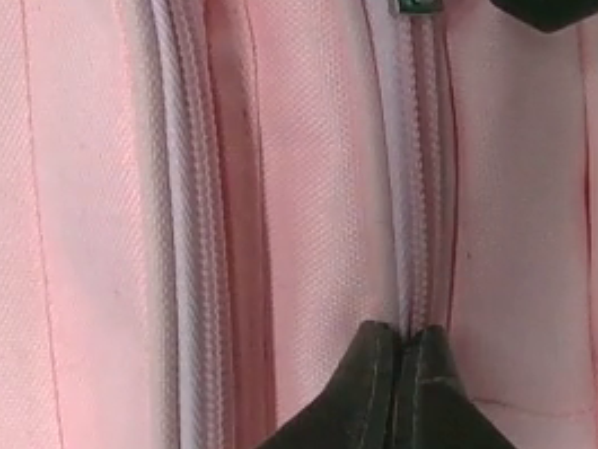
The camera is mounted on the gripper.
Tell me the distance from the viewpoint to pixel 190,145. (Unit: centimetres) Roughly is fine.
=> It's about 14 centimeters away.
Measure the straight-line distance from pixel 190,145 to pixel 549,238. (Unit: centimetres) Roughly is fine.
=> Best guess: 6 centimeters.
Estimate depth: pixel 549,238. (Unit: centimetres) Roughly is fine.
=> I'd estimate 15 centimeters.
What's the additional depth of pixel 102,393 compared with pixel 432,391 in centimetres? Roughly is fine.
=> By about 4 centimeters.
How far off is pixel 314,3 from whoever took this picture in centimetres? Roughly is fine.
=> It's about 14 centimeters away.
Check whether the distance from the camera to pixel 181,50 exceeds 10 centimeters.
=> Yep.
Give an estimate of the distance between pixel 102,393 and pixel 432,391. (Unit: centimetres) Roughly is fine.
=> They're about 6 centimeters apart.
